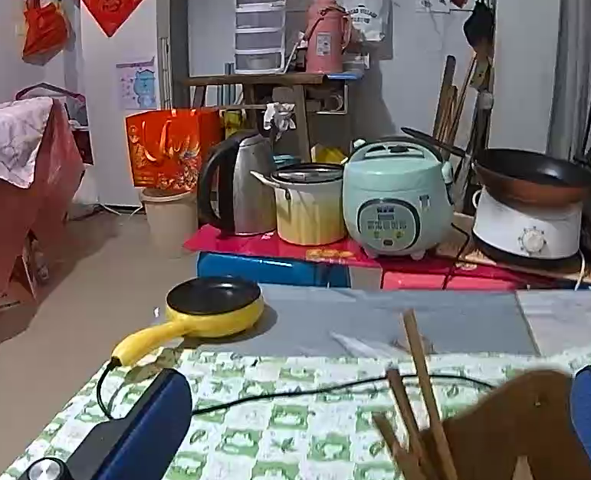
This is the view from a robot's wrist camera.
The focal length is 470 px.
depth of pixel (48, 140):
5.3 feet
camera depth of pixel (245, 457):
1.4 feet
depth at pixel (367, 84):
7.5 feet
